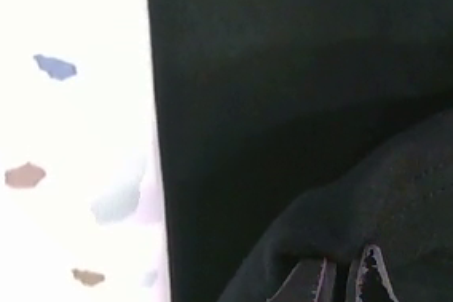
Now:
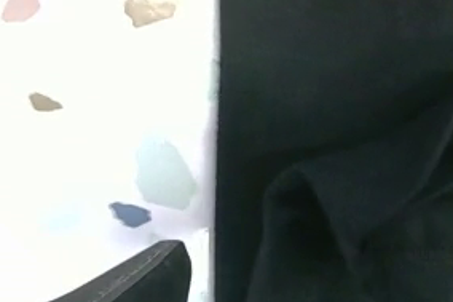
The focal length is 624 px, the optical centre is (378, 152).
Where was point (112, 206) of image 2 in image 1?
[35, 58]
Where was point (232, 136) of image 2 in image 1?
out of view
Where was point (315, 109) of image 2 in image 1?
out of view
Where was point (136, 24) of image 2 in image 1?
out of view
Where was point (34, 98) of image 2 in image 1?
out of view
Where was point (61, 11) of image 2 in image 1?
out of view
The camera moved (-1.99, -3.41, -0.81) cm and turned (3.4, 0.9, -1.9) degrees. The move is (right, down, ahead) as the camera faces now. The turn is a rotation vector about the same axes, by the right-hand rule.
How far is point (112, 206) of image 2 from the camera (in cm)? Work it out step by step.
Match in image 1: (35, 58)
Lens distortion: too large to triangulate
Depth by eye: about 17.4 cm
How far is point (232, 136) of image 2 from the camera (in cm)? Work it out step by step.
Match in image 1: out of view, so can't triangulate
Depth by eye: about 18.3 cm
